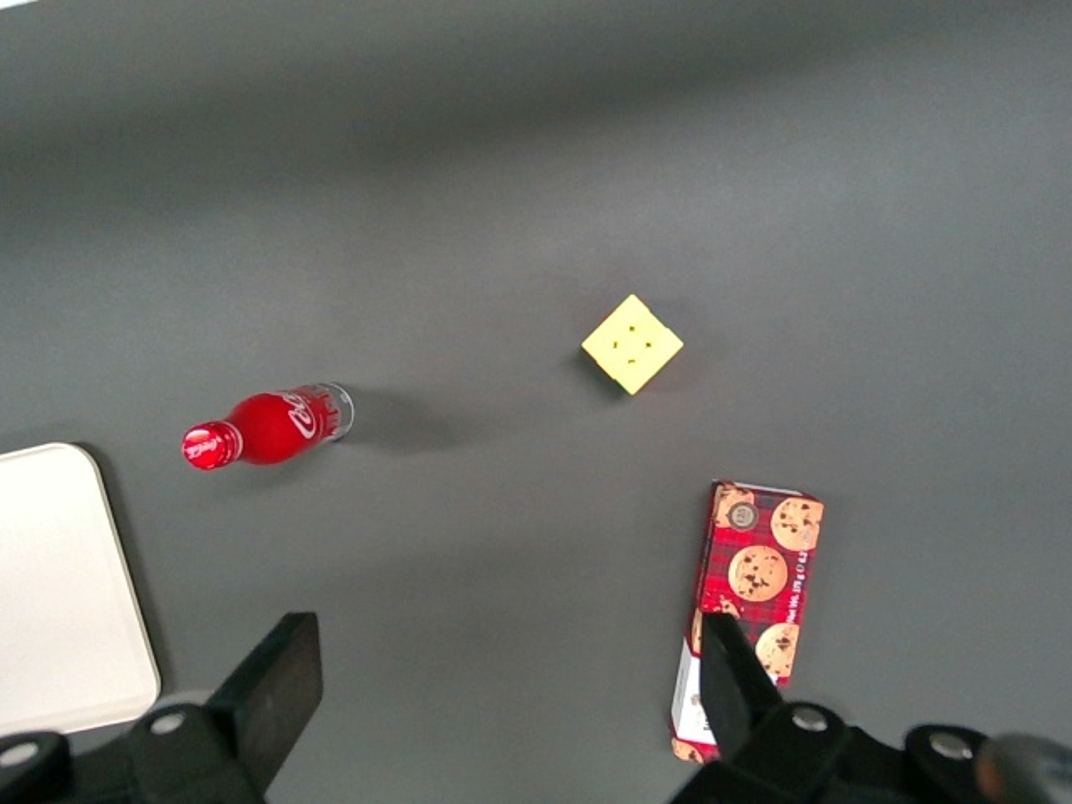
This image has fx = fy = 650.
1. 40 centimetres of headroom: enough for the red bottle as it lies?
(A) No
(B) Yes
B
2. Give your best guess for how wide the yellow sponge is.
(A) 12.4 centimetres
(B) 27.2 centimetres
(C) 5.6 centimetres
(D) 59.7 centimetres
C
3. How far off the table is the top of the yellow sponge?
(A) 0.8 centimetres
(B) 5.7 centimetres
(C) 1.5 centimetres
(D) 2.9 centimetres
B
